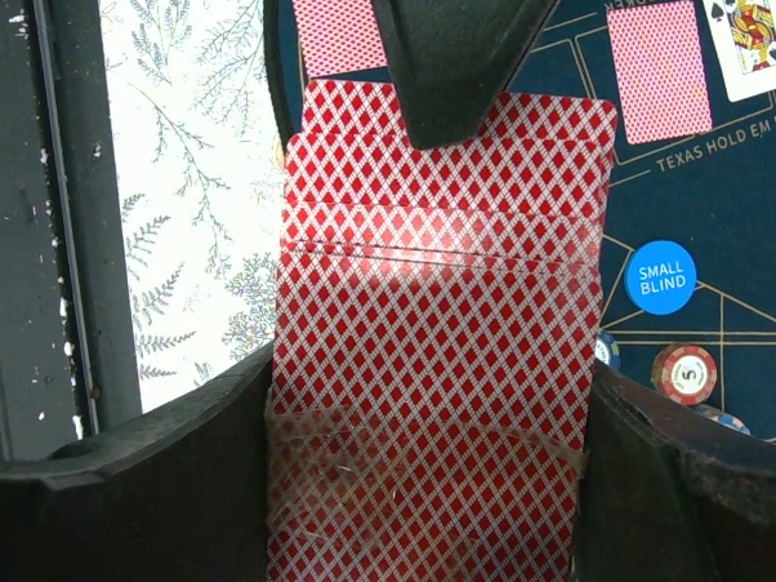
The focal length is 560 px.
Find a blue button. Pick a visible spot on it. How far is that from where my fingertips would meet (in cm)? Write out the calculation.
Where the fingertips would meet: at (421, 347), depth ≈ 14.9 cm
Blue button: at (661, 278), depth ≈ 37.6 cm
Ahead = object depth - fingertip depth = 37.6 - 14.9 = 22.7 cm
Right of the fingertips ≈ 16.1 cm
Down from the fingertips ≈ -1.9 cm
Straight-line distance = sqrt(ahead^2 + right^2 + down^2) = sqrt(22.7^2 + 16.1^2 + (-1.9)^2) = 27.9 cm
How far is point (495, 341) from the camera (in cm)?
10.8
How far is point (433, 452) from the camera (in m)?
0.11
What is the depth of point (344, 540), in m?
0.11
